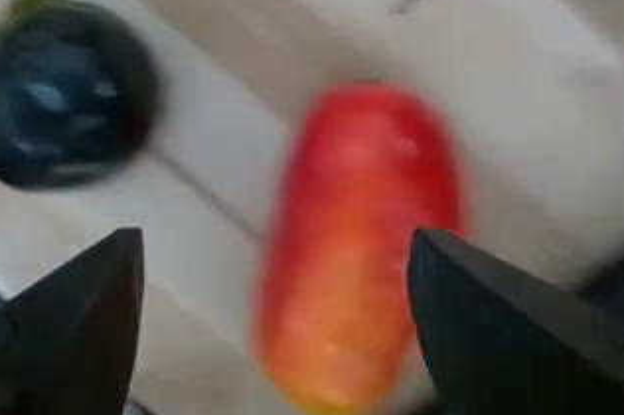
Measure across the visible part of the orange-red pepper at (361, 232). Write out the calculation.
Actual size ≈ 11.0 cm
Edges: (299, 405), (412, 93)
Size in pixels = √((412 - 299)² + (405 - 93)²) = 332 px
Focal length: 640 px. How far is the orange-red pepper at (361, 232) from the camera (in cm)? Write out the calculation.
Depth = focal length · actual size / size in pixels = 640 · 11.0 / 332 = 21.2 cm
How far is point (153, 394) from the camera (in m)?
0.29
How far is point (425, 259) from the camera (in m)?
0.10
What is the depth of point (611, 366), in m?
0.06
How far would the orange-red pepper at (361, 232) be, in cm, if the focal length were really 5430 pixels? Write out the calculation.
Depth = focal length · actual size / size in pixels = 5430 · 11.0 / 332 = 179.9 cm
